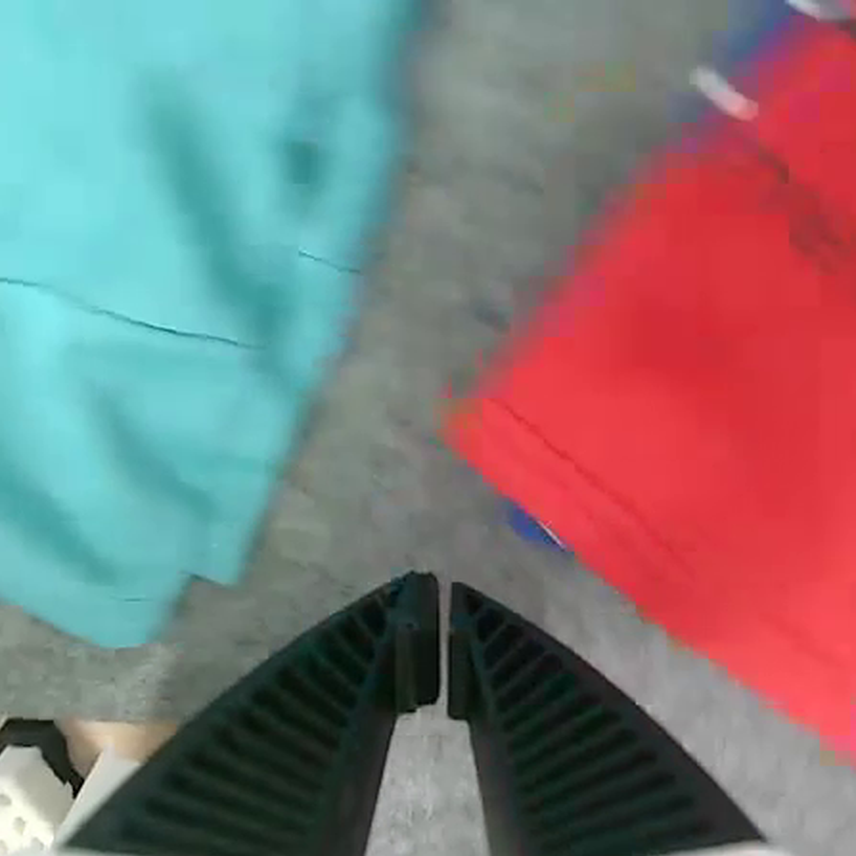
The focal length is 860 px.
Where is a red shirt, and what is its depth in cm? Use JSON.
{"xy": [789, 383], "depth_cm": 17.6}
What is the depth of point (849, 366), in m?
0.174
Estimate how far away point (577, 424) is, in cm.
18.6
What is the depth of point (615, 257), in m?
0.181
